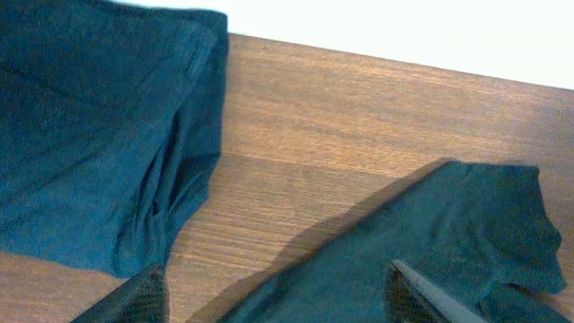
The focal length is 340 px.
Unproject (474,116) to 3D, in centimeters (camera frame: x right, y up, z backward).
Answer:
(21.3, 5.1, -39.2)

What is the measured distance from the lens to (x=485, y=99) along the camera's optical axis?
0.404m

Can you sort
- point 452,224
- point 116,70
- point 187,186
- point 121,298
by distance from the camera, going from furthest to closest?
1. point 452,224
2. point 116,70
3. point 187,186
4. point 121,298

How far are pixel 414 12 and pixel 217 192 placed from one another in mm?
265

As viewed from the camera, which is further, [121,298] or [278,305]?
[278,305]

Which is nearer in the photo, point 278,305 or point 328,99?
point 278,305

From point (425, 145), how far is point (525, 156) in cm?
11.7

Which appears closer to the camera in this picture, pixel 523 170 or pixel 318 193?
pixel 318 193

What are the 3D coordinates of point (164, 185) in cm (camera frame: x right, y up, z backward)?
(-10.1, -2.0, -28.0)

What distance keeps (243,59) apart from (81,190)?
211mm

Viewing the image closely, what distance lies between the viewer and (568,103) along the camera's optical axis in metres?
0.418

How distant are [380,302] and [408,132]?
177mm

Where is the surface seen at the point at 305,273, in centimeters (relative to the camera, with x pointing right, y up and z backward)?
(1.6, -9.8, -29.9)

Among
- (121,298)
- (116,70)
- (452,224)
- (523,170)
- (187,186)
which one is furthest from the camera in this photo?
(523,170)

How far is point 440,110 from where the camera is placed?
389 mm

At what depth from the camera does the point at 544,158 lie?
38.4 cm

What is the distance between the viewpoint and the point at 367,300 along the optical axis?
30.0 centimetres

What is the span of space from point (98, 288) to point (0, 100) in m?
0.175

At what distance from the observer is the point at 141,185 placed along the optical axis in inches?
10.97

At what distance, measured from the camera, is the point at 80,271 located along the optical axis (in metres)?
0.277

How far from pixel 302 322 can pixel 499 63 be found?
361 millimetres

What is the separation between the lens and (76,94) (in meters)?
0.297

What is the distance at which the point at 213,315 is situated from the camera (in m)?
0.280
